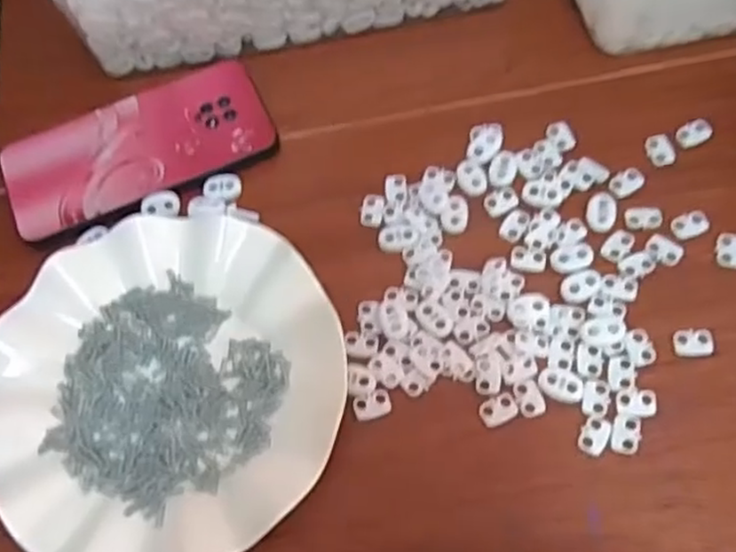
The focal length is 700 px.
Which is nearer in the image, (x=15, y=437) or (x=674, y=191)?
(x=15, y=437)

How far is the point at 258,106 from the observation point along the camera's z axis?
0.438 metres

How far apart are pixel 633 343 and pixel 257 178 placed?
23.0cm

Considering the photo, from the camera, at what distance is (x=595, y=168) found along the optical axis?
1.364ft

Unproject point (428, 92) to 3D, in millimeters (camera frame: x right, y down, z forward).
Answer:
(37, -114, 446)

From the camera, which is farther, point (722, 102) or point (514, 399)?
point (722, 102)

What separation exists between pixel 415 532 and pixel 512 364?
99 mm

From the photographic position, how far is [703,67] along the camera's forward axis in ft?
1.439

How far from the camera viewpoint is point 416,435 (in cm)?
35.6

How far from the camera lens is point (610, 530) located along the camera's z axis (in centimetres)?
33.6

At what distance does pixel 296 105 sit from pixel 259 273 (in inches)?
4.86

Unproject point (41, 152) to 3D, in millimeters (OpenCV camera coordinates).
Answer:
(-201, -76, 422)

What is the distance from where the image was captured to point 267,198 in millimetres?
418

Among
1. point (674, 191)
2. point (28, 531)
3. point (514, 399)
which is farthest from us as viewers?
point (674, 191)

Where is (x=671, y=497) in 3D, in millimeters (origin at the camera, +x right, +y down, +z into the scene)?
(144, 106, 342)

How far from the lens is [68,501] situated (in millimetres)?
328

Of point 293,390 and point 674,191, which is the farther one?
point 674,191

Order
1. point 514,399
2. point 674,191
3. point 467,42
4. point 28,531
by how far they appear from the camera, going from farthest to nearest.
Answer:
point 467,42 > point 674,191 > point 514,399 > point 28,531

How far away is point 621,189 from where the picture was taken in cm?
41.3

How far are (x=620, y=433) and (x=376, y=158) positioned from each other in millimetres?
204

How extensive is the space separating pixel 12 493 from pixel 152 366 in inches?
3.56

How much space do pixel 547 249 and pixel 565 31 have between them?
0.157 m

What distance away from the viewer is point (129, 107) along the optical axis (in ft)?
1.434
